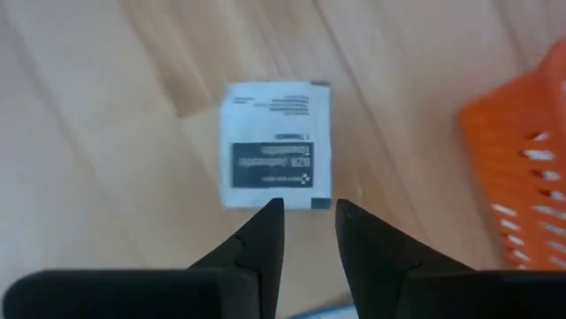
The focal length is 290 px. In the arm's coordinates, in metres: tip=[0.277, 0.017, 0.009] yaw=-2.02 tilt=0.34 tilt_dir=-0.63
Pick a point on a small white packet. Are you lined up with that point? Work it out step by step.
Small white packet: pixel (276, 153)
Where the gripper would land: (304, 201)
Offset right in the picture: about -0.012 m
Offset up in the picture: about 0.021 m
Picture right, in the arm's axes = (cos(yaw), sin(yaw)) = (cos(-2.02), sin(-2.02)) = (-0.434, -0.901)
Picture up, in the arm's axes = (-sin(yaw), cos(yaw)) = (0.901, -0.434)
Move = offset right * picture right + offset up * picture up = -0.012 * (-0.434, -0.901) + 0.021 * (0.901, -0.434) = (0.024, 0.002) m
Goal = tip + move = (0.277, 0.017) + (0.024, 0.002) = (0.301, 0.019) m
Distance to move = sqrt(0.024^2 + 0.002^2) = 0.024 m
Lined up (within 0.02 m)? 0.024 >= 0.02, so no
